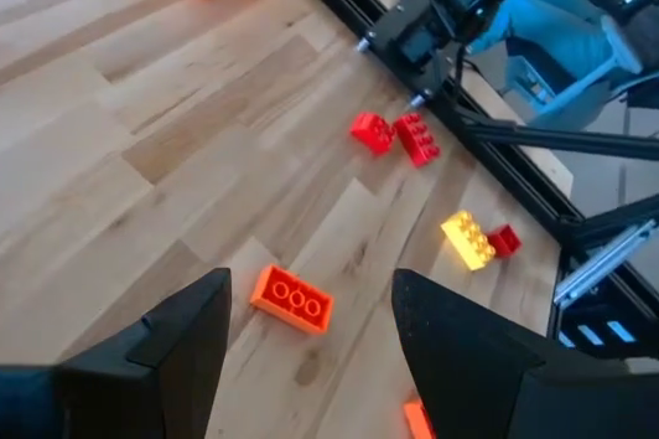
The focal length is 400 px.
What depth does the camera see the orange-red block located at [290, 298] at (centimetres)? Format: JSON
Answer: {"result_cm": 33}
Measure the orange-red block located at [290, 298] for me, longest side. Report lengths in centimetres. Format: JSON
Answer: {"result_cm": 7}
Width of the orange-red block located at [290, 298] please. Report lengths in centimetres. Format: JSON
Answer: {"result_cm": 4}
